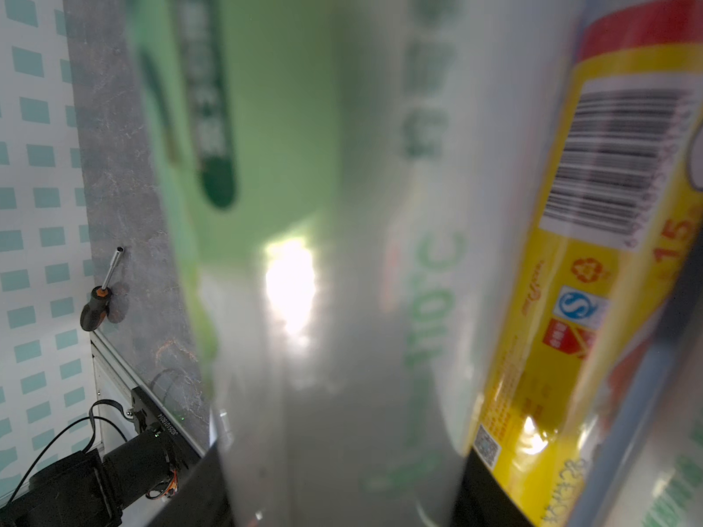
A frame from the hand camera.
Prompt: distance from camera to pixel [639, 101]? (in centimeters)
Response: ~7.6 centimeters.

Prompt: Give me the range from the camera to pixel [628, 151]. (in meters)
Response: ~0.077 meters.

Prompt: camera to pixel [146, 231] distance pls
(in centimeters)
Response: ~33.8 centimeters.

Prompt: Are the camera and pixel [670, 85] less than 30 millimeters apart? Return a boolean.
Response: False

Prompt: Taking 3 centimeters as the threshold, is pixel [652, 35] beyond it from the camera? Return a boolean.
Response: True

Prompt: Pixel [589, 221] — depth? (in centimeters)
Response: ~8.3 centimeters.

